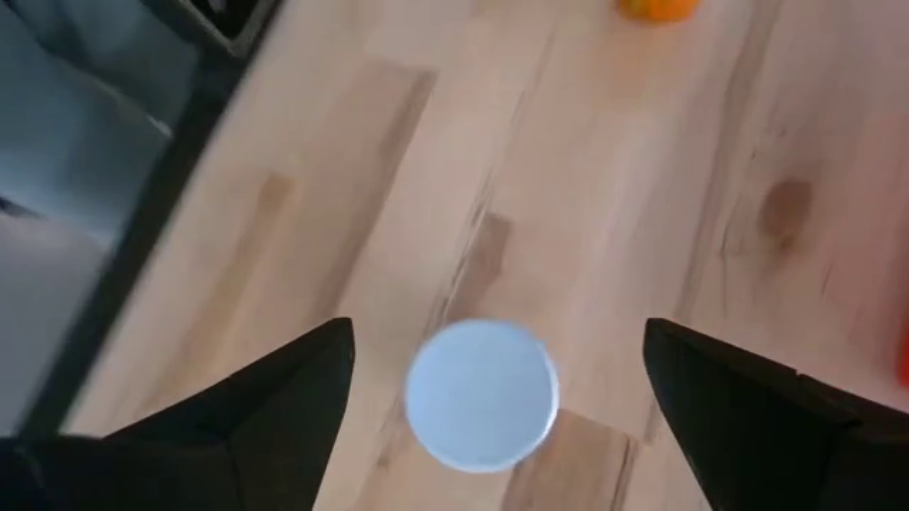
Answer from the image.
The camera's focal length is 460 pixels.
what's the in-plane offset to the white-capped pill bottle at x=480, y=393 from the tool tip's line
Answer in mm.
Answer:
6 to the left; 12 down
